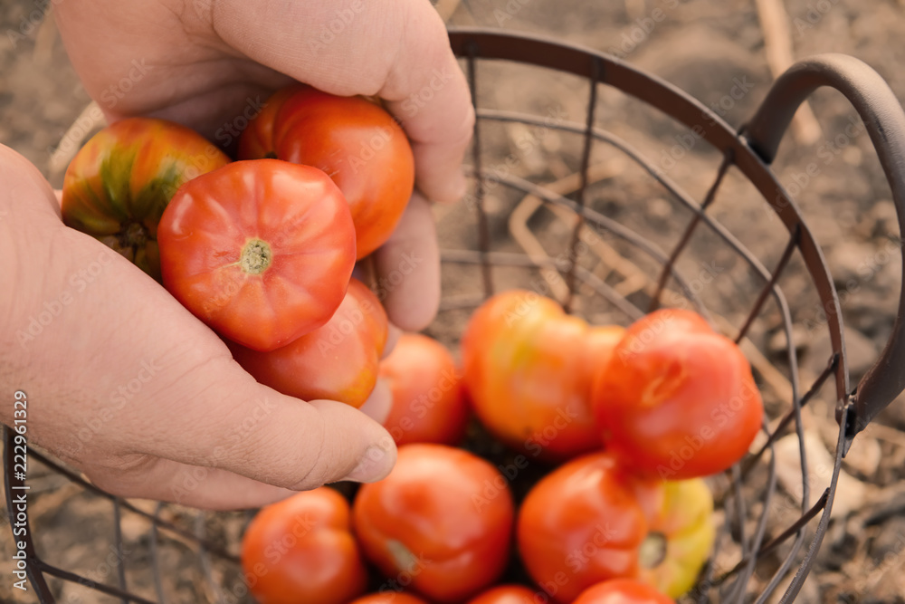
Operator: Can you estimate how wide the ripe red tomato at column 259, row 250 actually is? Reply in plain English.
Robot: Measured across, the ripe red tomato at column 259, row 250 comes to 0.060 metres.
